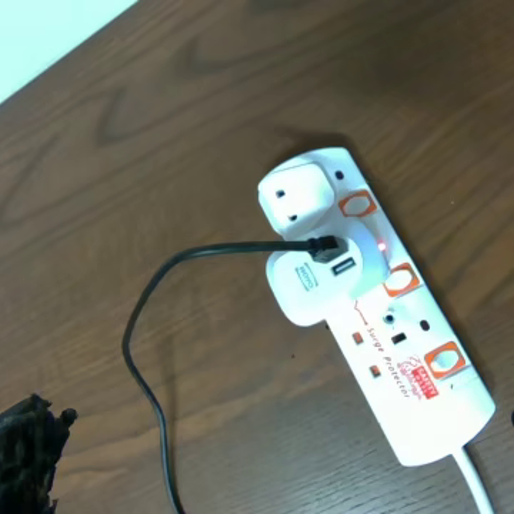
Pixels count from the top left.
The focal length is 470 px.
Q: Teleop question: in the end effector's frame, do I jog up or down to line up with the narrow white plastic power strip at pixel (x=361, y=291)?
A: down
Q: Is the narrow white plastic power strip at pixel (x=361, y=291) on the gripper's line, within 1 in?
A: No.
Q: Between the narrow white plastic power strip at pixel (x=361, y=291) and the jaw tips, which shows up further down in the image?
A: The jaw tips.
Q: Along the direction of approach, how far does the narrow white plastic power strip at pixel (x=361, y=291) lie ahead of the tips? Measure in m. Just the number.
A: 0.159
